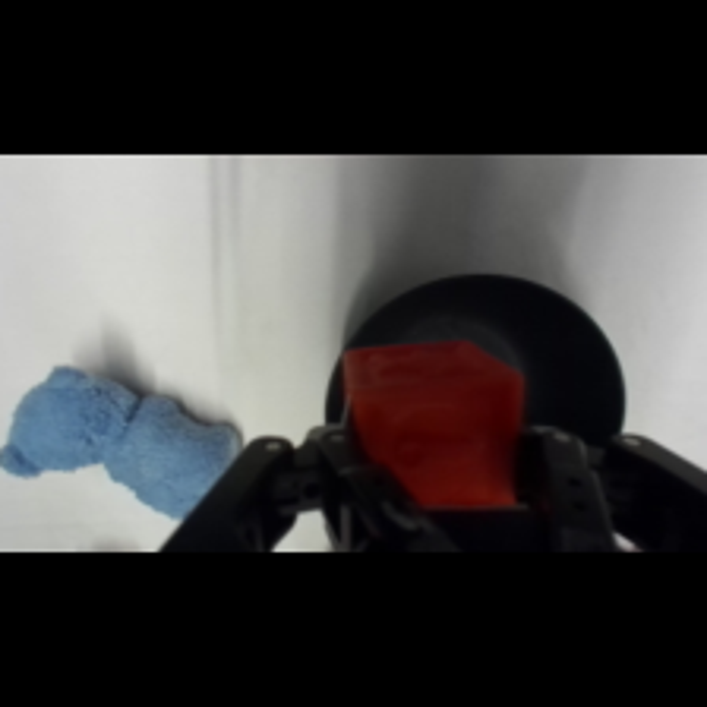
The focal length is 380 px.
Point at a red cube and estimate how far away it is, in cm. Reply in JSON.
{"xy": [446, 421], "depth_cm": 11.7}
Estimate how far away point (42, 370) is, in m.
0.32
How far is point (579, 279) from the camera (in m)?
0.26
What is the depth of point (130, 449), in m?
0.27
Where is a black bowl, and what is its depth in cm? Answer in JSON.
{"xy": [569, 364], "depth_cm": 23.7}
